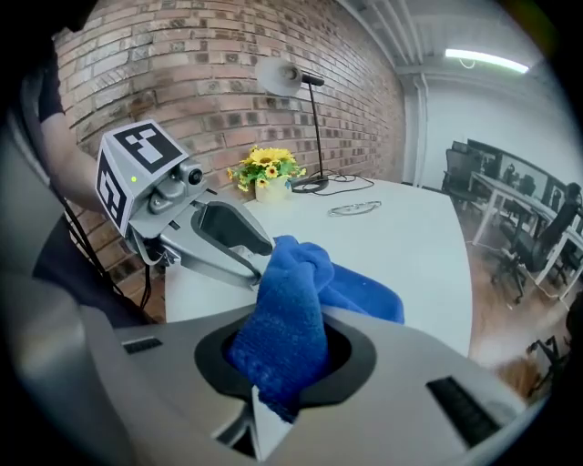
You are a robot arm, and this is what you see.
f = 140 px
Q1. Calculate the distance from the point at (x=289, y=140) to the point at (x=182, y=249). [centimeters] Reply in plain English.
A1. The actual distance between the point at (x=289, y=140) and the point at (x=182, y=249) is close to 59.1 cm.

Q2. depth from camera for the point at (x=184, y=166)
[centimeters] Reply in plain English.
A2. The point at (x=184, y=166) appears at a camera distance of 10.5 cm.

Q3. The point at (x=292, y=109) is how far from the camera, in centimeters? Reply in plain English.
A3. In camera coordinates, the point at (x=292, y=109) has a depth of 46.9 cm.

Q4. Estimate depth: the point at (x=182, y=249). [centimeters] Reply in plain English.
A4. The camera is separated from the point at (x=182, y=249) by 9.6 cm.

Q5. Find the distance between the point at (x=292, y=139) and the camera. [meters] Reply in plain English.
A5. Along the camera's viewing axis, the point at (x=292, y=139) is 0.529 m out.

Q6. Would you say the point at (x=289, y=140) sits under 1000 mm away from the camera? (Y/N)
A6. Y.

